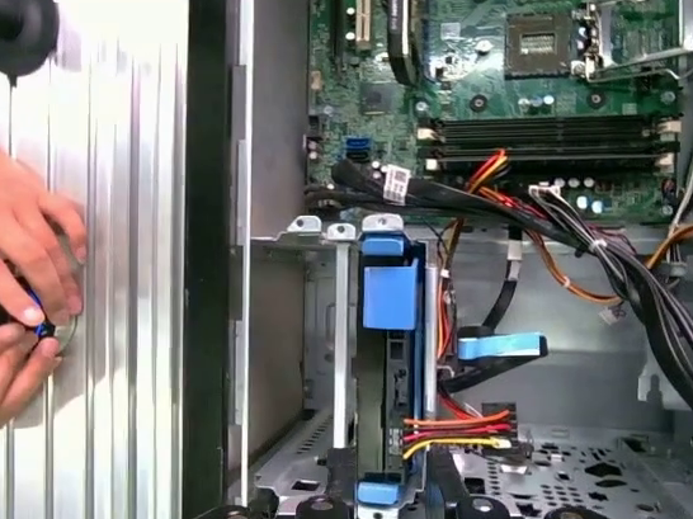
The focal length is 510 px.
Looking at this photo, what's the depth of the spot at (371, 207) (inches)? A rough figure will do. approximately 12 inches
Looking at this photo, what's the depth of the spot at (385, 391) (inches)? A rough figure will do. approximately 9 inches
Looking at this photo, what's the depth of the spot at (617, 43) (inches)? A rough figure will do. approximately 13 inches
